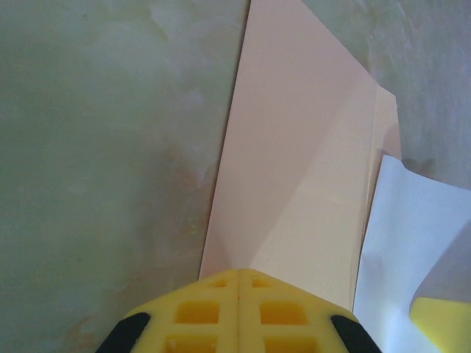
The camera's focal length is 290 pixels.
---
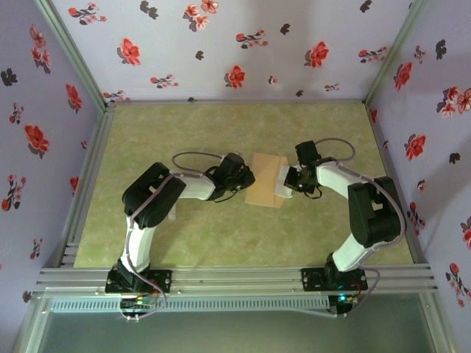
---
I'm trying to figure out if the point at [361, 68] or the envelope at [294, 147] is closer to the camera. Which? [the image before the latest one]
the envelope at [294, 147]
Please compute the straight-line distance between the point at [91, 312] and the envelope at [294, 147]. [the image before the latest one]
approximately 9.2 cm
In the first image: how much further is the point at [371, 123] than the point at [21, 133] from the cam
approximately 11.2 cm
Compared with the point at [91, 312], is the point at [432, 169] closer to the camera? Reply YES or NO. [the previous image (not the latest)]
NO
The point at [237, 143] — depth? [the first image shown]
approximately 10.1 cm
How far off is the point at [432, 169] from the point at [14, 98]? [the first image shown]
approximately 29.6 cm
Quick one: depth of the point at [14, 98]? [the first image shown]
approximately 6.0 cm
